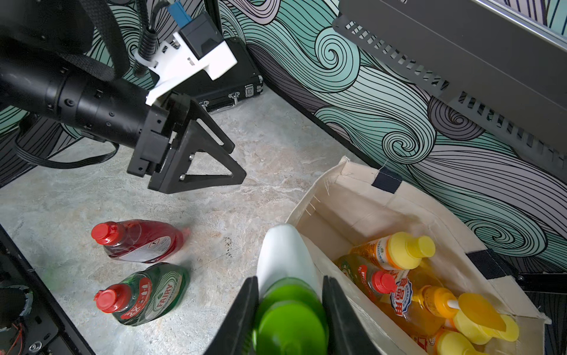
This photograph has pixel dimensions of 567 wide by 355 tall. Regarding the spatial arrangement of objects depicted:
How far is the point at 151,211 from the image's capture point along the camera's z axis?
0.486 metres

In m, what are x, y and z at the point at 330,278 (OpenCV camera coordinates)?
(0.017, 0.038, 0.080)

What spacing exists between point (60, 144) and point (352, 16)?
751 millimetres

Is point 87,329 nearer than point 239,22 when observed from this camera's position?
Yes

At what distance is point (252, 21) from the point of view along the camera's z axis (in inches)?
24.25

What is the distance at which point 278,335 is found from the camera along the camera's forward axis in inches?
2.49

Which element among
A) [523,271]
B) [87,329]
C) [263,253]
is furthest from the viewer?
[523,271]

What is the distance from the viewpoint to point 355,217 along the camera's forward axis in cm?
42.4

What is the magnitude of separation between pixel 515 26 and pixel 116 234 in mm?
626

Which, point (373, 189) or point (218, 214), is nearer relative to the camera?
point (373, 189)

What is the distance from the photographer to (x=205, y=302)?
0.427 meters

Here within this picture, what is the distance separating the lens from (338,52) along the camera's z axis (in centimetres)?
51.0

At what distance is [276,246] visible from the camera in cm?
11.0

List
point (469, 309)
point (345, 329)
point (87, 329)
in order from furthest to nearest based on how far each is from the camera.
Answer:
1. point (87, 329)
2. point (469, 309)
3. point (345, 329)

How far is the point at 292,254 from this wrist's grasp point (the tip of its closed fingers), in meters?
0.015

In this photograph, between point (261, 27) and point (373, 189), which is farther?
point (261, 27)

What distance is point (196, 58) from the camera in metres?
0.185

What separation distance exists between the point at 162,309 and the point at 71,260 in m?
0.246

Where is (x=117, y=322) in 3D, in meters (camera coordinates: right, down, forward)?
(-0.340, 0.270, 0.394)

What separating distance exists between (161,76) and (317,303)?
21.3 centimetres

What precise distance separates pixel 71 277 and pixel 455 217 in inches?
28.48

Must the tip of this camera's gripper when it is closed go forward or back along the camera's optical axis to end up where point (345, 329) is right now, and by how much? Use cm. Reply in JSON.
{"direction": "back", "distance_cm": 3.7}

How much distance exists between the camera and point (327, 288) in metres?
0.077

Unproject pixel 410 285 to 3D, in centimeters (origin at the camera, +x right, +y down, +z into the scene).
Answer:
(18.7, 15.6, 30.5)

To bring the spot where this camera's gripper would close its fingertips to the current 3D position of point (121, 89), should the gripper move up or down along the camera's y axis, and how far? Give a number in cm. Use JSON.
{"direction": "up", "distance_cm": 12.2}

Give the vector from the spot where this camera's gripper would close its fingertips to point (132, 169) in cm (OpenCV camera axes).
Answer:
(-14.2, -5.6, 8.4)

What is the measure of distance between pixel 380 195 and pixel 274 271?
0.965ft
